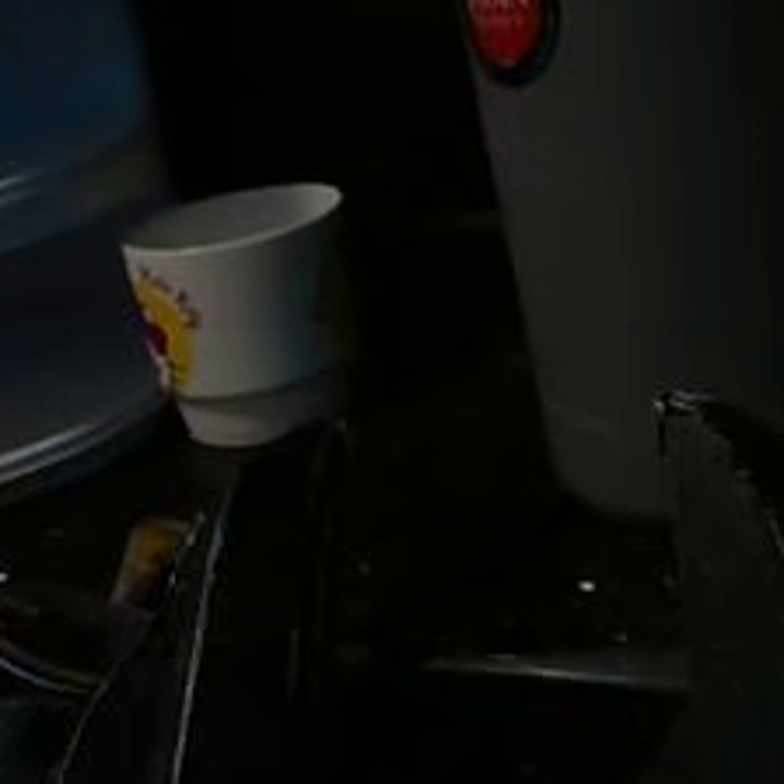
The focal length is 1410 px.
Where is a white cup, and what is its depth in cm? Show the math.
Location: (239, 274)
Endpoints: (148, 338), (347, 298)
Apparent size = sqrt((347 - 148)^2 + (338 - 298)^2) = 203 px
True size ≈ 7.1 cm
Distance = focal length * true size / apparent size = 1410 * 7.1 / 203 = 49.3 cm
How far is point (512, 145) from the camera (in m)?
0.384
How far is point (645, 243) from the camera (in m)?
0.373
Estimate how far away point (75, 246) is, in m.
0.522
